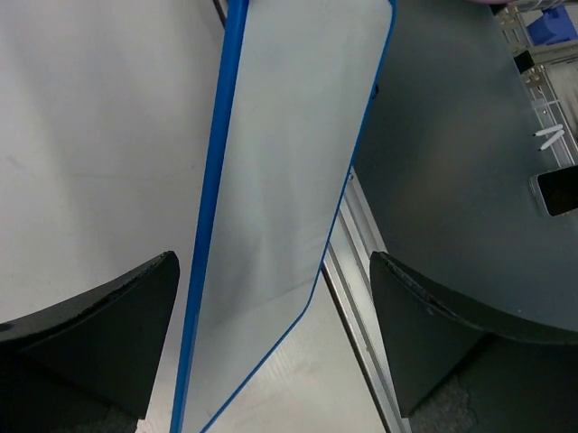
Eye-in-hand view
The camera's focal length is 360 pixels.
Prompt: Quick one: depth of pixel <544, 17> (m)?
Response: The depth is 0.673 m.

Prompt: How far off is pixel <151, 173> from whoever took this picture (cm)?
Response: About 35.2 cm.

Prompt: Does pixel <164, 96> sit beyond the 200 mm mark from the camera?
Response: Yes.

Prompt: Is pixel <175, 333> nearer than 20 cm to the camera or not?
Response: No.

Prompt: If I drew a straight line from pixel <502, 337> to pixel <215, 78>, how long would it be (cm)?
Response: About 40.0 cm, straight-line.

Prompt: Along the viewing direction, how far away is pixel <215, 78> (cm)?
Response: I'd estimate 39.9 cm.

